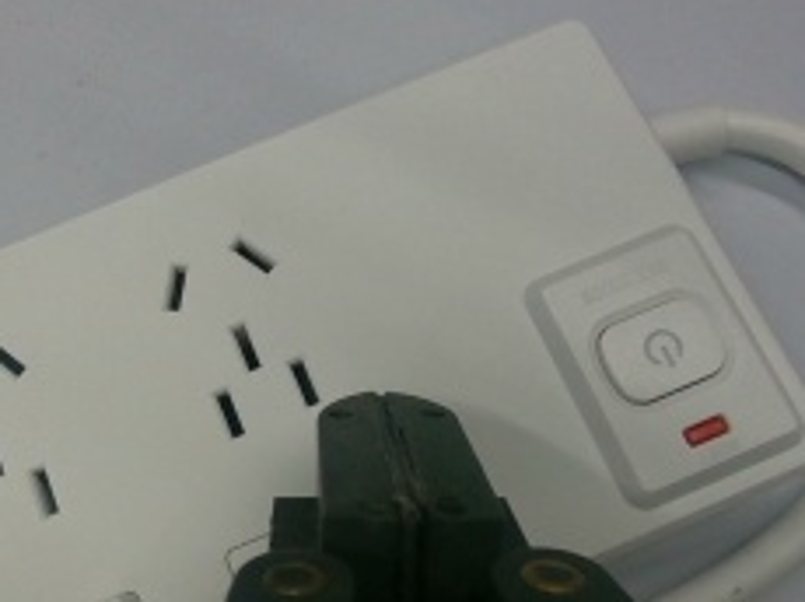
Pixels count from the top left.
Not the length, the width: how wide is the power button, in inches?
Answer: 0.5 in
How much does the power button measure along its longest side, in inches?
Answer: 0.7 in
